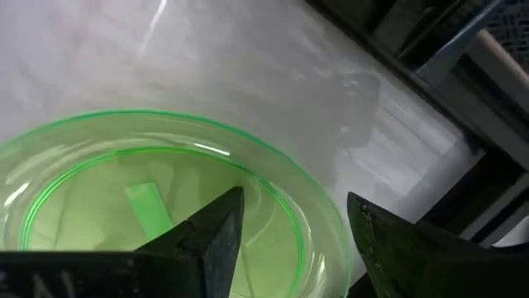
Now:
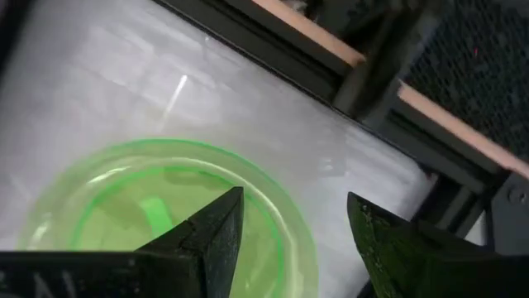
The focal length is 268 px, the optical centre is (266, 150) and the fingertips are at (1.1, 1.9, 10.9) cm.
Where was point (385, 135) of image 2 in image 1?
[438, 93]
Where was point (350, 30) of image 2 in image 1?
out of view
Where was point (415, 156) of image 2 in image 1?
[467, 122]
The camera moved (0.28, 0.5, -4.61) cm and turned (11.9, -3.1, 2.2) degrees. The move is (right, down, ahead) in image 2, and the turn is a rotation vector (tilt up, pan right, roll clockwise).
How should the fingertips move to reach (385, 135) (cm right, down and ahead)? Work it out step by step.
Same point in image 1: (438, 93)
Lens distortion: small
Corrected for the turn = (438, 93) rotated by (-11.9, 3.1, -2.2) degrees = (453, 142)
Shift in x = 453 - 385 = 68 px
Pixels from centre = 453 - 266 = 187 px
Depth = (focal length × move right - pixels from centre × move ahead) / shift = (268 × 0.28 - 187 × (-4.61)) / 68 = (75.04 - (-862.07)) / 68 = 937.11 / 68 = 13.8 cm
Right of the camera = (x - centre x) × depth / focal length = (385 - 266) × 13.8 / 268 = 6.1 cm
Down from the camera = (y - centre y) × depth / focal length = (135 - 150) × 13.8 / 268 = -0.8 cm
Offset = (right, down, depth) - fingertips = (6.1, -0.8, 13.8) - (1.1, 1.9, 10.9) = (5.0, -2.7, 2.9) cm
Between the fingers? no
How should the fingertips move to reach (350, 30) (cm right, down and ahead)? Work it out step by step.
Same point in image 1: out of view, so can't triangulate
Estimated depth ≈ 12.6 cm
Right of the camera = (x - centre x) × depth / focal length = (350 - 266) × 12.6 / 268 = 3.9 cm
Down from the camera = (y - centre y) × depth / focal length = (30 - 150) × 12.6 / 268 = -5.6 cm
Offset = (right, down, depth) - fingertips = (3.9, -5.6, 12.6) - (1.1, 1.9, 10.9) = (2.8, -7.5, 1.7) cm
Between the fingers? no
